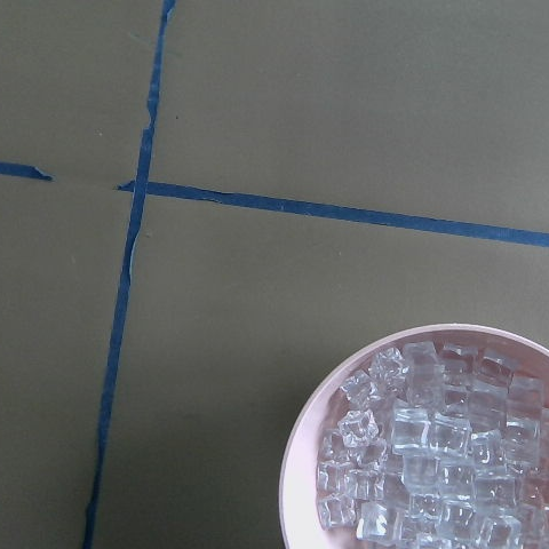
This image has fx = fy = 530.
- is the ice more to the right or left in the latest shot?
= right
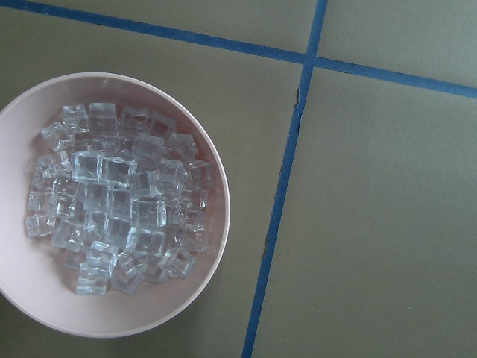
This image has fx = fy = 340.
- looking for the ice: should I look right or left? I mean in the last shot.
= left
